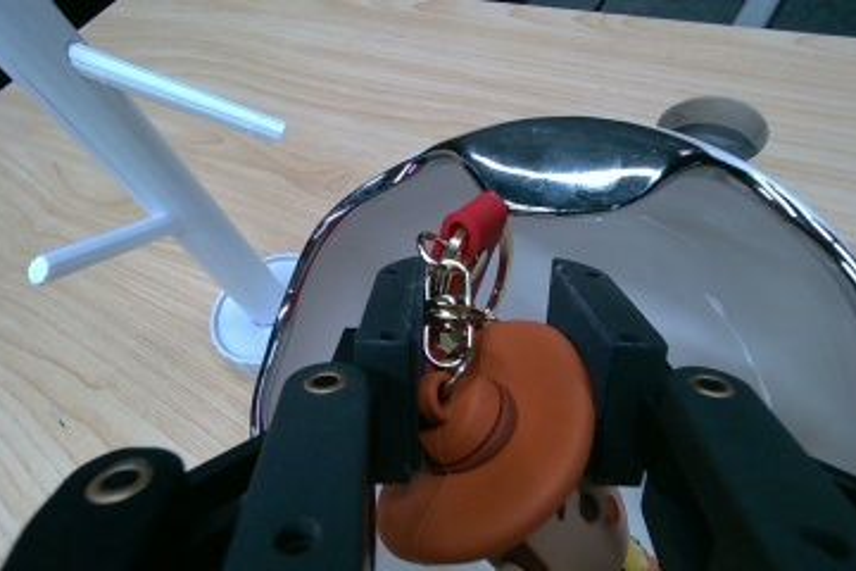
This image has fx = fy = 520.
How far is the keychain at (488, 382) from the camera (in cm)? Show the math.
Actual size ≈ 2.6 cm
Endpoints: (427, 373), (591, 399)
Size in pixels = √((591 - 427)² + (399 - 373)²) = 166 px
Distance = focal length × actual size / size in pixels = 520 × 2.6 / 166 = 8.1 cm
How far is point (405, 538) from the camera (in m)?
0.074
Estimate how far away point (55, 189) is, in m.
0.346
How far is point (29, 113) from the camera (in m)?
0.411
